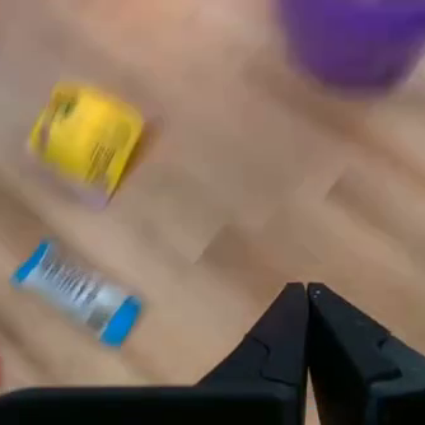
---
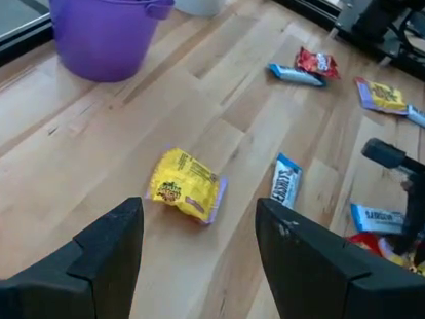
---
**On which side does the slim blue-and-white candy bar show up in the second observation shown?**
right

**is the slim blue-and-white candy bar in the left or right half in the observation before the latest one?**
left

